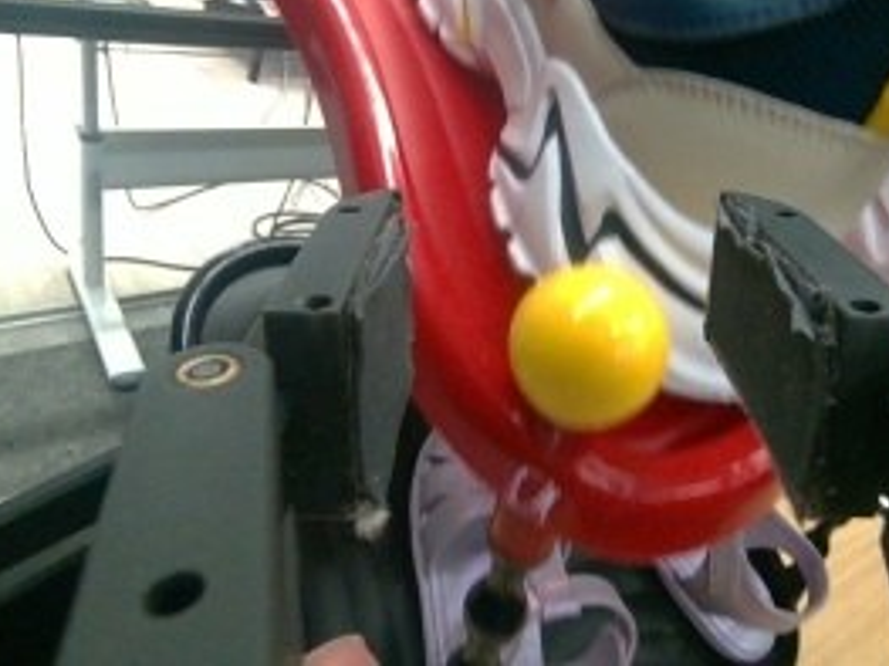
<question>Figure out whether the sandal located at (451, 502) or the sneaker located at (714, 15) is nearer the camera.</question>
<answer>The sneaker is nearer the lens.</answer>
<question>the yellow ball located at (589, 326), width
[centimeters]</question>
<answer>About 3.0 centimeters, judging by the image.</answer>
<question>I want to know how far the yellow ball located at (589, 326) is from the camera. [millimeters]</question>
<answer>It's roughly 134 millimeters from the lens.</answer>
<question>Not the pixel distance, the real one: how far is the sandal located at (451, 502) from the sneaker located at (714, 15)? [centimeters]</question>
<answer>~24.3 centimeters</answer>
